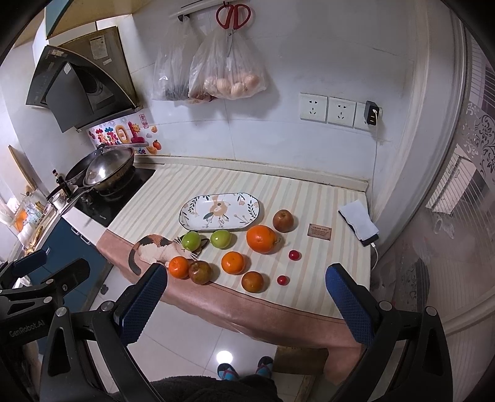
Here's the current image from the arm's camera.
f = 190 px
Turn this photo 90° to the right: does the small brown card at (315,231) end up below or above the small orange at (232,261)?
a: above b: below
b: below
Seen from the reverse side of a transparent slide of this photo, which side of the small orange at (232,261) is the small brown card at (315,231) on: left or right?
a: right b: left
b: left
